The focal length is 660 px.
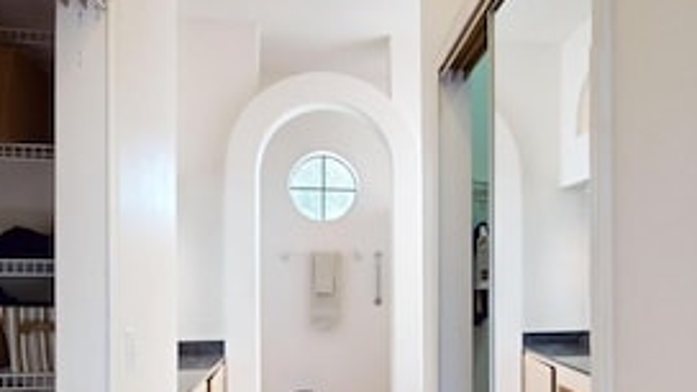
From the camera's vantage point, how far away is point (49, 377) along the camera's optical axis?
1856mm

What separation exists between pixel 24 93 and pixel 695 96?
6.02ft

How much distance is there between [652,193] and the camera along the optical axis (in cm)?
78

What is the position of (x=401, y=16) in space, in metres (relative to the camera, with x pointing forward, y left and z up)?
(4.61, -0.40, 1.20)

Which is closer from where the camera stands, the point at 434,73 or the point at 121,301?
the point at 121,301

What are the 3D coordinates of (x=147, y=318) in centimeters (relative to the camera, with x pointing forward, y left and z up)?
(207, 60, -39)

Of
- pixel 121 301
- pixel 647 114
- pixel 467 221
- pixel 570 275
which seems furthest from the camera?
pixel 467 221

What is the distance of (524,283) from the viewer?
73.2 inches

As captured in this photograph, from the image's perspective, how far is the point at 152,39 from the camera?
2.27 m

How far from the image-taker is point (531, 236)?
1.84 metres

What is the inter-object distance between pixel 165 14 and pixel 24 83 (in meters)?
0.60

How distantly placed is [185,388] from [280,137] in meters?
2.91

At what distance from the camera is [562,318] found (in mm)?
1586

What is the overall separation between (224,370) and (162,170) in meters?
2.43

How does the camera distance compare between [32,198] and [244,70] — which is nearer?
[32,198]

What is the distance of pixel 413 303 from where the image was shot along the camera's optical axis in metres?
4.57

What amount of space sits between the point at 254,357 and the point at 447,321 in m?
2.66

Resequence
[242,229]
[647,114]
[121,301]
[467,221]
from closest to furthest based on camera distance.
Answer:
[647,114] → [121,301] → [467,221] → [242,229]

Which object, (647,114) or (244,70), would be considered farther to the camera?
(244,70)

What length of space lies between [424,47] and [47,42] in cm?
130

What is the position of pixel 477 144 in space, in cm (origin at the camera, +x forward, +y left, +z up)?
(227, -46, 17)

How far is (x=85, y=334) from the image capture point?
5.67 ft

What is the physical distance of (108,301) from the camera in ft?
5.74
